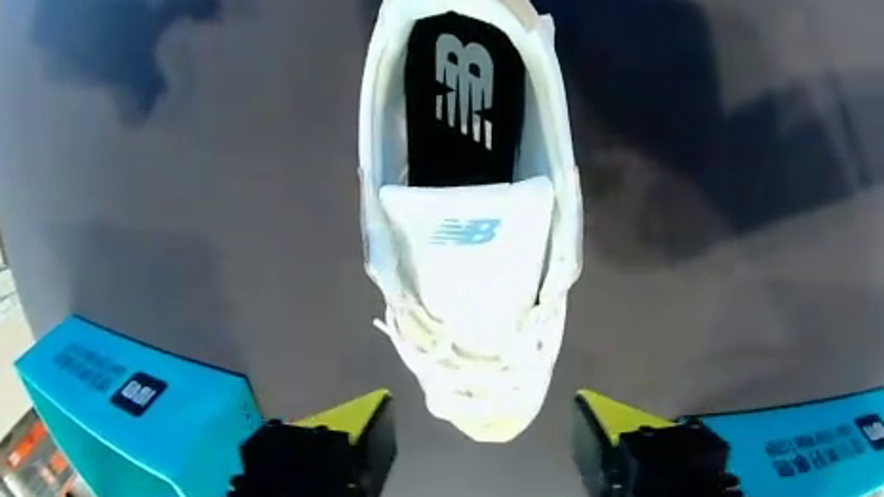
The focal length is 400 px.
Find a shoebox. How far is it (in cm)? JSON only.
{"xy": [178, 459], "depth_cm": 21.4}
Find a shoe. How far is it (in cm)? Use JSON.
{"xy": [465, 151], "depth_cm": 20.5}
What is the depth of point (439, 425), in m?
0.327
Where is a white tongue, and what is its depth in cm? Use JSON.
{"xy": [475, 242], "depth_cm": 15.6}
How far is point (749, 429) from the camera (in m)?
0.291
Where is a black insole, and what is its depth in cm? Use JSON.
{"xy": [465, 75], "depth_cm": 18.9}
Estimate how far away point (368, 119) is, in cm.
16.0
